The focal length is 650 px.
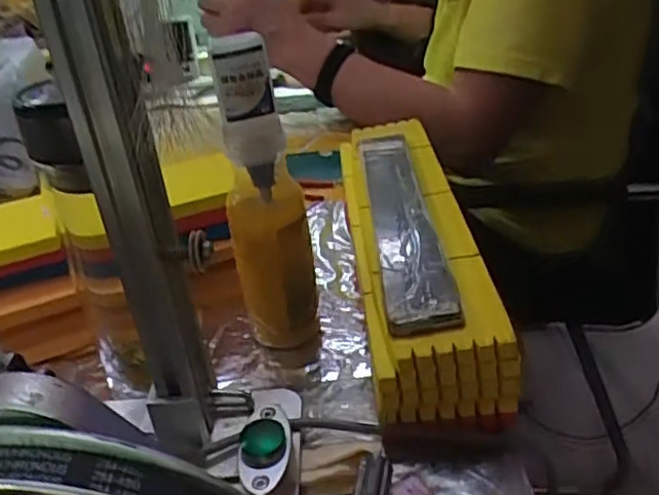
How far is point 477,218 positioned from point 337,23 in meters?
0.839

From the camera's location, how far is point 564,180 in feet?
3.116

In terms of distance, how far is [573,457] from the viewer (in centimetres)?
124.7

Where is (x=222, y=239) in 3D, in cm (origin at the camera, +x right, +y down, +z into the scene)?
(-8.4, -0.6, 51.0)

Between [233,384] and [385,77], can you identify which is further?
[385,77]

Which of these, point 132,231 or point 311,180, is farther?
point 311,180

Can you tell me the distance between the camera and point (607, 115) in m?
0.844

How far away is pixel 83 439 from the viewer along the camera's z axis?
132 millimetres

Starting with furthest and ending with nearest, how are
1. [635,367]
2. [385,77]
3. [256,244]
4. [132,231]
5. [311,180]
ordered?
[635,367]
[385,77]
[311,180]
[256,244]
[132,231]

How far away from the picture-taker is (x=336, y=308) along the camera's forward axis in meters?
0.521

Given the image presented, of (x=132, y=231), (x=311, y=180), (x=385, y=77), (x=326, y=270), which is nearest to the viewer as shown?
(x=132, y=231)

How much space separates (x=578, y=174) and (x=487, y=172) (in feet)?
0.474

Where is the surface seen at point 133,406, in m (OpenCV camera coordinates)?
(-0.121, 0.098, 0.404)

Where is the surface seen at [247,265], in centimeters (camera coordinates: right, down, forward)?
(-5.6, 1.2, 44.4)

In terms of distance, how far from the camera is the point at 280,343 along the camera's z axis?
477 millimetres

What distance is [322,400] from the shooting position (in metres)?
0.426

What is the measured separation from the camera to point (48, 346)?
49.2cm

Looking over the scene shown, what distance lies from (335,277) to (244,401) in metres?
0.179

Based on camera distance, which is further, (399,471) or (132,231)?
(399,471)

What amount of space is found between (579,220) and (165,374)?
0.796 metres

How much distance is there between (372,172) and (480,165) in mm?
358

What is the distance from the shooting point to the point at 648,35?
783 mm

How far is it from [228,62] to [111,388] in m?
0.234
